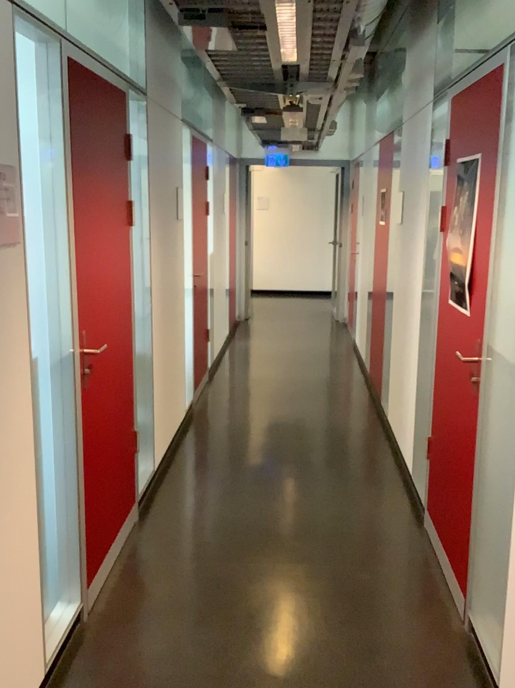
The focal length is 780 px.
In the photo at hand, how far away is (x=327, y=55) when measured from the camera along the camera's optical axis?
350 cm

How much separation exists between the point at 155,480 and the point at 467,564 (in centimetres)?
206

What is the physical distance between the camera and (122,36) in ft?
12.5

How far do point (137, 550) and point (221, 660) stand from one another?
102 centimetres

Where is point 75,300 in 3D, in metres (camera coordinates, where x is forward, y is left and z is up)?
(2.86, 0.66, 0.15)

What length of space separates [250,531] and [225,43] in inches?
91.5

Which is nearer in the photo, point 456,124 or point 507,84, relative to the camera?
point 507,84

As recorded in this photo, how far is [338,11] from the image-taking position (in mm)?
2959

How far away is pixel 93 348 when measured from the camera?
10.2 feet

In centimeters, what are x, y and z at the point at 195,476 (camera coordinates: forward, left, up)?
(464, 36, -79)

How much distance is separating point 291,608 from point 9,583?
132cm

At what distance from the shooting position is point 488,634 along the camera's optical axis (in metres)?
2.75

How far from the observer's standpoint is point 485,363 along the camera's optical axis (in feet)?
9.60

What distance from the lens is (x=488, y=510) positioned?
2.78 m

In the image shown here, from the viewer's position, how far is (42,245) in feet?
8.23

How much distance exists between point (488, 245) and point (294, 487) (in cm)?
207

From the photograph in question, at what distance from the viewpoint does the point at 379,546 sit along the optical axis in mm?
3735

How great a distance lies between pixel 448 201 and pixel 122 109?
150 centimetres

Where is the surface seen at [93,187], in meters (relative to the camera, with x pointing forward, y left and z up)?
(3.10, 0.64, 0.61)
